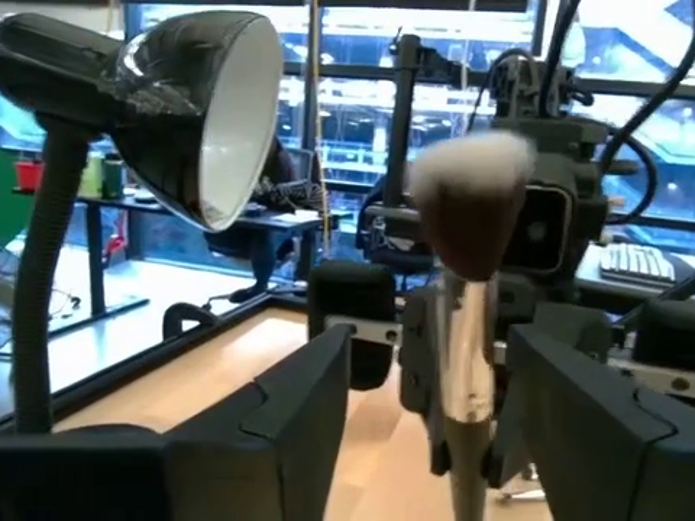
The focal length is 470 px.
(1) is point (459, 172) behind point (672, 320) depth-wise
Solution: No.
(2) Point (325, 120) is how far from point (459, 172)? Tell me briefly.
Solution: From point (459, 172) to point (325, 120) it is 374 cm.
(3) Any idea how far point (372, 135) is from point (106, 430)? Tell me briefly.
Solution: Measured in 3D, the distance from point (372, 135) to point (106, 430) is 339 cm.
